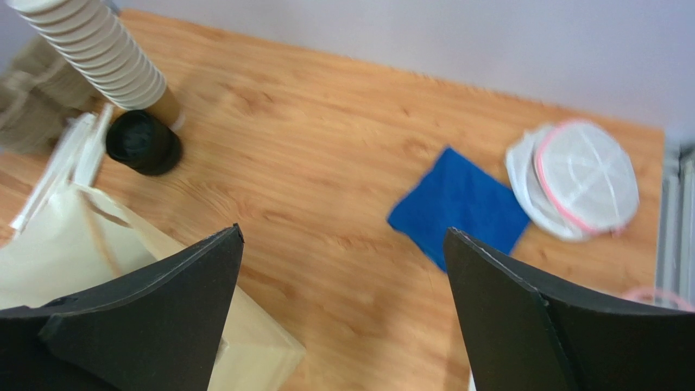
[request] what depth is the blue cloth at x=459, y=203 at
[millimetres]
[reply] From the lens, the blue cloth at x=459, y=203 is about 507 mm away.
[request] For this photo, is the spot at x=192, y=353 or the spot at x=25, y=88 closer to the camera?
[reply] Of the spot at x=192, y=353 and the spot at x=25, y=88, nearest the camera position is the spot at x=192, y=353.
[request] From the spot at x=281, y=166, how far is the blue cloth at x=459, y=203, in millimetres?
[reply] The vector from the spot at x=281, y=166 to the blue cloth at x=459, y=203 has a length of 293 mm.
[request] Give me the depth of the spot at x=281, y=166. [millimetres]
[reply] The z-distance from the camera to the spot at x=281, y=166 is 595 mm.
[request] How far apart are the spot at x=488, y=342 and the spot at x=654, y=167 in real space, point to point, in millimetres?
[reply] The vector from the spot at x=488, y=342 to the spot at x=654, y=167 has a length of 616 mm.
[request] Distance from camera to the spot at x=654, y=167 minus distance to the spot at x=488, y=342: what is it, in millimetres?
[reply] Relative to the camera, the spot at x=654, y=167 is deeper than the spot at x=488, y=342 by 428 mm.
